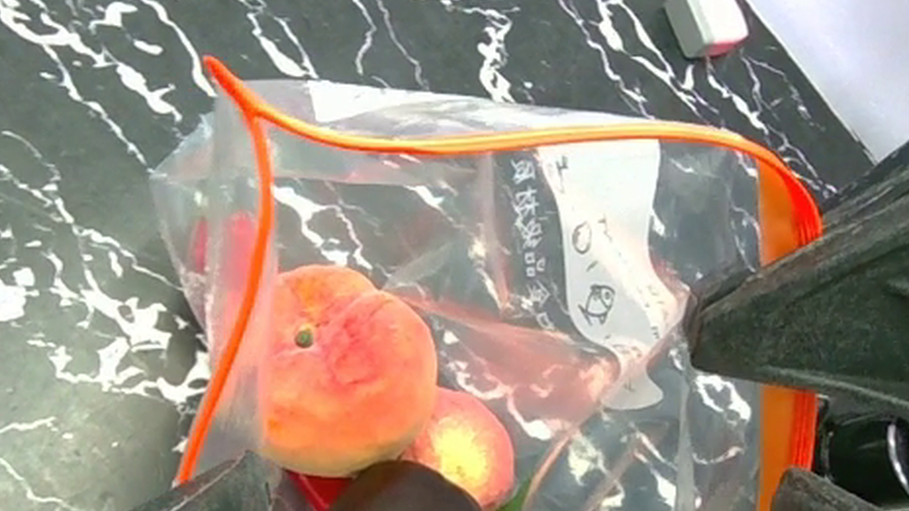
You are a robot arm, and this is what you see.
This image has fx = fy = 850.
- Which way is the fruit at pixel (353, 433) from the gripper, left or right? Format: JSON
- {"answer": "left"}
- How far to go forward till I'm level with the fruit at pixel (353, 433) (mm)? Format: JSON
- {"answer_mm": 88}
